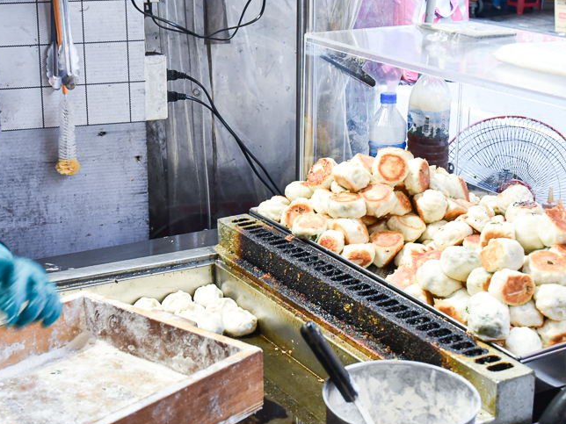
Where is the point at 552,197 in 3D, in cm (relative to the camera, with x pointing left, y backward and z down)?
(-75, -241, -4)

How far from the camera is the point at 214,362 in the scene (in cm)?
153

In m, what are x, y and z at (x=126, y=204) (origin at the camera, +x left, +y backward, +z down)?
(0.62, -3.35, -0.03)

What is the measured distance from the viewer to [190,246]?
2565 mm

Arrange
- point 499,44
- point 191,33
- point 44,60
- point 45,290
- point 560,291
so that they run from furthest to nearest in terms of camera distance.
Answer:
point 191,33
point 44,60
point 499,44
point 560,291
point 45,290

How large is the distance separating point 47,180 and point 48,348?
1581mm

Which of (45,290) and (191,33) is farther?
(191,33)

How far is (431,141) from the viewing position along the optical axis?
2.60 meters

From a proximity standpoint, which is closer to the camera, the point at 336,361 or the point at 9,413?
the point at 336,361

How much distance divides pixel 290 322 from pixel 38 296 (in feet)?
2.48

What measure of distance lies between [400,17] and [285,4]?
20.2 inches

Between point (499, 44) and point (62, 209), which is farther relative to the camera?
point (62, 209)

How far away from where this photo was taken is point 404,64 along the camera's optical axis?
81.6 inches

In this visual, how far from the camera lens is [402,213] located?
2.28 m

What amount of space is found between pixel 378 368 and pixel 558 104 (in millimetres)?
676

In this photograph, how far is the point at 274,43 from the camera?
377cm

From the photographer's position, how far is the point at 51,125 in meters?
3.05

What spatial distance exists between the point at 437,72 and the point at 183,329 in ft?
2.78

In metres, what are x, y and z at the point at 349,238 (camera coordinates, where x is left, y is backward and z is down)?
(-0.17, -2.23, 0.07)

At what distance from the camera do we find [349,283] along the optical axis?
6.63 feet

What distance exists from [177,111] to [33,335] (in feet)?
6.82

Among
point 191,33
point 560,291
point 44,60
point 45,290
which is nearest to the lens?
point 45,290

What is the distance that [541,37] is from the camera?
2203 mm
